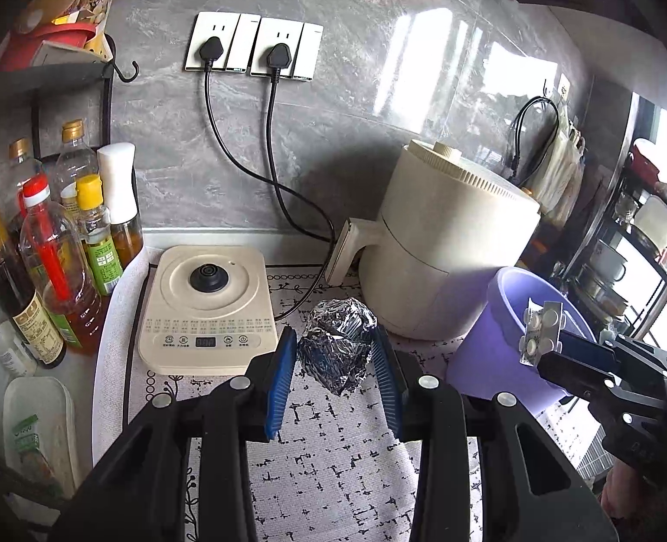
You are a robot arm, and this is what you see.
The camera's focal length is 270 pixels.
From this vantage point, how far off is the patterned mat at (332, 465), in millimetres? 221 millimetres
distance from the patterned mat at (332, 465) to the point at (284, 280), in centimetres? 29.0 centimetres
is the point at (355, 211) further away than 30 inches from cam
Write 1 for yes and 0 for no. 0
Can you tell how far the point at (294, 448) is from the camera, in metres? 0.228 metres
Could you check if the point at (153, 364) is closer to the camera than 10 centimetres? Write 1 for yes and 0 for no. 0
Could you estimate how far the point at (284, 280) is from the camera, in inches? 16.9 inches
